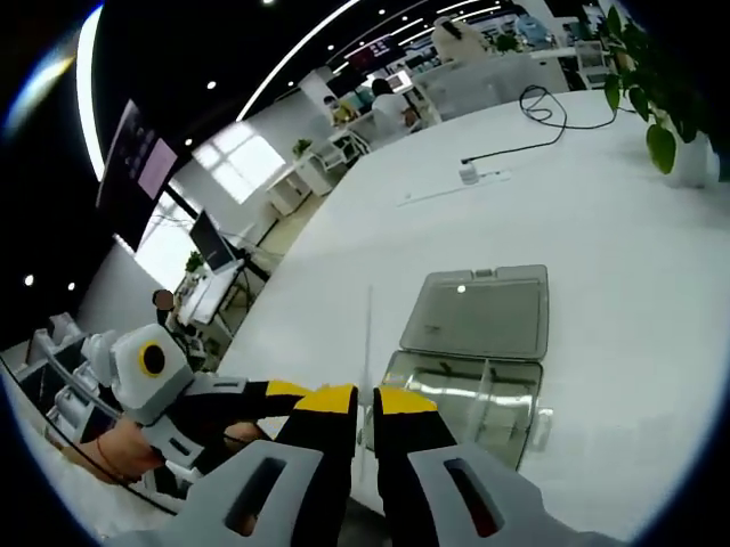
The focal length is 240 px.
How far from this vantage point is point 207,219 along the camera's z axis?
0.71 m

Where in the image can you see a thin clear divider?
(367, 325)

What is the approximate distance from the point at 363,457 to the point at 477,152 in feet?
2.28

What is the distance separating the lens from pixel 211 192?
3.97 meters

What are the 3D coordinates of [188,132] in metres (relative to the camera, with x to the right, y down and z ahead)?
(-3.597, -2.959, 3.220)

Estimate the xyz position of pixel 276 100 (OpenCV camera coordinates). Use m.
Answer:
(-2.281, -4.535, 4.618)

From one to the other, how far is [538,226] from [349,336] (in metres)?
0.35

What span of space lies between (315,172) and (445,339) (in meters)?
3.93

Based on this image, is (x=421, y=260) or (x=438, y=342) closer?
(x=438, y=342)

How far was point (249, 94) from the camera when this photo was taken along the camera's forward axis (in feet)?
12.18

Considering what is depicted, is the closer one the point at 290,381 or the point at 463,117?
the point at 290,381

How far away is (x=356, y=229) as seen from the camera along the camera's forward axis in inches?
24.88

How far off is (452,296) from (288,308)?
0.43m

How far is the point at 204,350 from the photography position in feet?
6.51

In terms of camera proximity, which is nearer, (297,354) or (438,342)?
(438,342)

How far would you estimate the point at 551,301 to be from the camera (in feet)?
0.72

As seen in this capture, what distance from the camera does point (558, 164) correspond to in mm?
324

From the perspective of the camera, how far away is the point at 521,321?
21.3 cm
